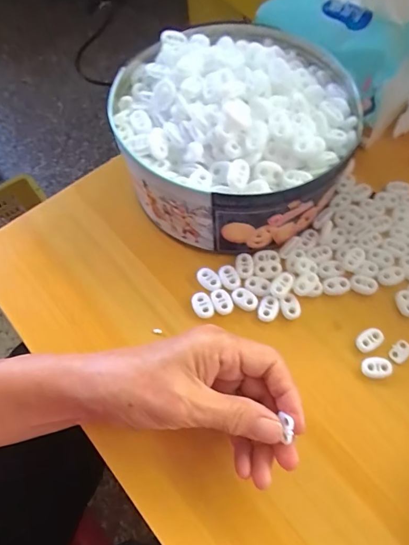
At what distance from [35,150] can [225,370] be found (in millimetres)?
1083

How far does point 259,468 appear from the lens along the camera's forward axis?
22.8 centimetres

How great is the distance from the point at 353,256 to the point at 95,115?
1.045m

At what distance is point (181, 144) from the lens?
29.9cm

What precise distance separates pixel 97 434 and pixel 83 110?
111.3 centimetres

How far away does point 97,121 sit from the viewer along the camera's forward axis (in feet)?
3.754

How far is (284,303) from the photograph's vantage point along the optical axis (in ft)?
0.999

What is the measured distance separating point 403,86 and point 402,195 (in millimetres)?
96

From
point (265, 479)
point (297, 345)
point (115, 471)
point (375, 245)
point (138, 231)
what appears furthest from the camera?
point (138, 231)

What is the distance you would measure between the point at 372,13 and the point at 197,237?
232 millimetres

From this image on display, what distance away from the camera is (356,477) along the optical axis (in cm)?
25.5

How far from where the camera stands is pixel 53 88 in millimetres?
1189

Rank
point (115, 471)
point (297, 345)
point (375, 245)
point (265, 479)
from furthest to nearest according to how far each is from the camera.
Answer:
point (375, 245) → point (297, 345) → point (115, 471) → point (265, 479)

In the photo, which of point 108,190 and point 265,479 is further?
point 108,190

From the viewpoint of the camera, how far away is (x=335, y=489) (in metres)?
0.254

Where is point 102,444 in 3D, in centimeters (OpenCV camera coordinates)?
(-7.2, 12.3, 26.8)

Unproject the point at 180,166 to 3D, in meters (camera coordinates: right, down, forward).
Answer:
(-0.017, -0.078, 0.297)

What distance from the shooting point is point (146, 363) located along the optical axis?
0.231 metres

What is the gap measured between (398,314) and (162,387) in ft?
0.652

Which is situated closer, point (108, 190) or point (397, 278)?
point (397, 278)

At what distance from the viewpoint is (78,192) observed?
0.383m

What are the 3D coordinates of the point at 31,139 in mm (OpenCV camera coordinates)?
(-469, -357, 1127)
